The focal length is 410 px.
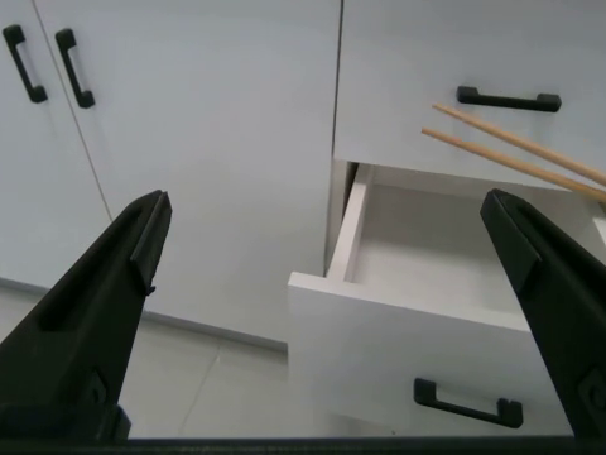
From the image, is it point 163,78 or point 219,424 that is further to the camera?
point 219,424

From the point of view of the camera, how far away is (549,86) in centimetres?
43.6

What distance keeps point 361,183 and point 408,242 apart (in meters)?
0.17

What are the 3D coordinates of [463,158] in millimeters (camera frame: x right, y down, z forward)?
(193, -82, 502)

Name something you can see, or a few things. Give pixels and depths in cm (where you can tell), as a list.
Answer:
- chopsticks [534,145]
- drawer [402,316]: 35.9 cm

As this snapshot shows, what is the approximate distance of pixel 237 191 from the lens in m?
0.61

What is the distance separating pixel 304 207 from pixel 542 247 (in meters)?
0.50

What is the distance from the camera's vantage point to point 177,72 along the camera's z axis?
0.52 metres

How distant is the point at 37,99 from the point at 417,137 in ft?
1.71

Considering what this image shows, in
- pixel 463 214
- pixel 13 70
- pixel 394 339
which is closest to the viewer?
pixel 394 339

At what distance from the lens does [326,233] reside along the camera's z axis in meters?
0.62

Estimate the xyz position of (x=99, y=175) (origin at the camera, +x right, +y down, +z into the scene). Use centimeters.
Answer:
(-32.5, -8.3, 65.7)

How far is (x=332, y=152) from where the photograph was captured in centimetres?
54.1

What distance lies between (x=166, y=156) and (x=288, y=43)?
0.25 meters

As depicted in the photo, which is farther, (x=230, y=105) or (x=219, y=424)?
(x=219, y=424)

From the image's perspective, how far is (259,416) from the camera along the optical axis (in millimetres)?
794

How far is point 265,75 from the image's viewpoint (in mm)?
496

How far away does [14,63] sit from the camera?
22.55 inches
